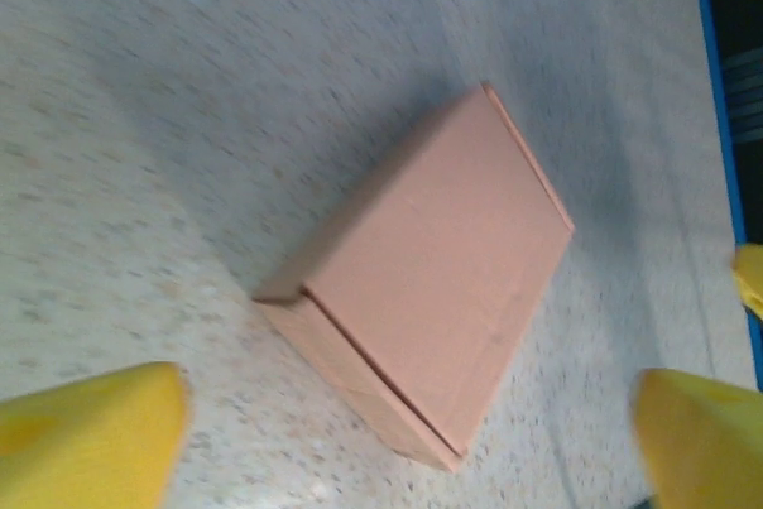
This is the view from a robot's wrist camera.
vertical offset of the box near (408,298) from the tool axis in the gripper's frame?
4.5 cm down.
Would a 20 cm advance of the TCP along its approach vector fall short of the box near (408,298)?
No.
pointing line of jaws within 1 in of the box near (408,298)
No.
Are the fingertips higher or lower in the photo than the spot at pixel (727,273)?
Lower.
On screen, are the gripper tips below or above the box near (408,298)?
Below.
